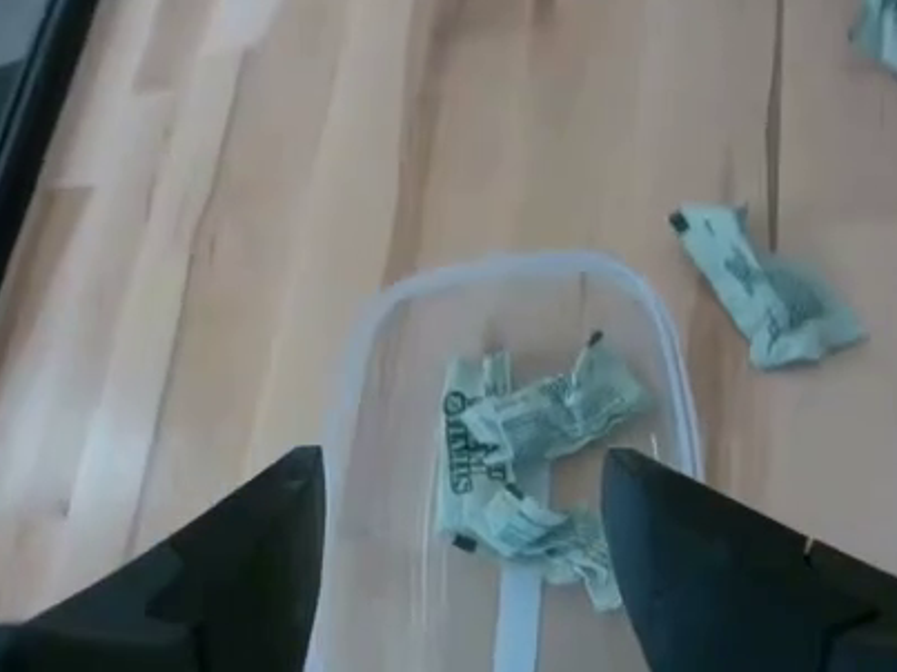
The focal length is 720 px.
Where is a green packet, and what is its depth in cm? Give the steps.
Location: (797, 323)
Edge pixels: (724, 205), (817, 362)
Size in the image = sqrt((817 - 724)^2 + (362 - 205)^2) = 182 px
Physical size ≈ 5.0 cm
Depth = focal length * physical size / size in the image = 720 * 5.0 / 182 = 19.8 cm
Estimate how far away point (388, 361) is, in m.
0.257
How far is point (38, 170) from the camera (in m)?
0.390
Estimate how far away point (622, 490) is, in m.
0.098
